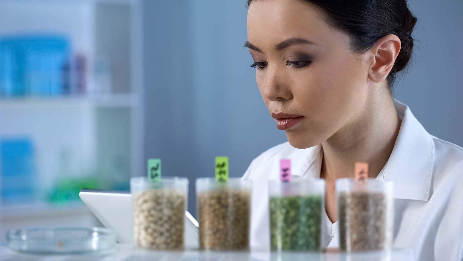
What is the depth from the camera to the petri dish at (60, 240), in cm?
86.8
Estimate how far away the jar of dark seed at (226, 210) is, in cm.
86.7
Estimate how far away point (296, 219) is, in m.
0.85
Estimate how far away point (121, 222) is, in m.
0.96
